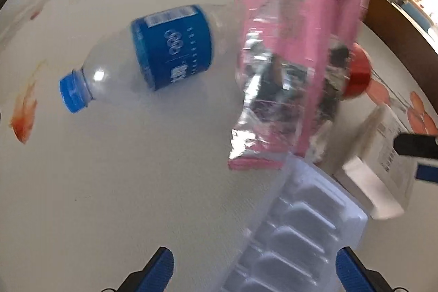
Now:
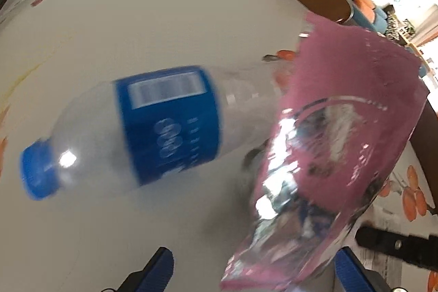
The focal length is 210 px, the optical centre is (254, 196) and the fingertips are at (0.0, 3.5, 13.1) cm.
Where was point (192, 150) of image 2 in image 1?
[192, 50]
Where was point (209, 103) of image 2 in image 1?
[200, 19]
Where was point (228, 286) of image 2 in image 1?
[237, 166]
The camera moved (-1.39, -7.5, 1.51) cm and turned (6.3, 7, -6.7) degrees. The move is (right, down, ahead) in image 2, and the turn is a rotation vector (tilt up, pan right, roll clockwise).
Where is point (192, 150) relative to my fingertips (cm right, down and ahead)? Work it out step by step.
Same point in image 1: (192, 50)
Lens distortion: too large to triangulate
Estimated depth ≈ 11.4 cm
Right of the camera ≈ -3.6 cm
Down from the camera ≈ -2.6 cm
From the fingertips = (right, down, depth) - fingertips = (-3.6, -2.6, 11.4) - (0.0, 3.5, 13.1) = (-3.6, -6.1, -1.7) cm
Between the fingers? no
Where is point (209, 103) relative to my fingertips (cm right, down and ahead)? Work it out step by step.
Same point in image 1: (200, 19)
Lens distortion: too large to triangulate
Estimated depth ≈ 11.1 cm
Right of the camera ≈ -2.6 cm
Down from the camera ≈ -5.4 cm
From the fingertips = (right, down, depth) - fingertips = (-2.6, -5.4, 11.1) - (0.0, 3.5, 13.1) = (-2.6, -8.9, -2.0) cm
Between the fingers? no
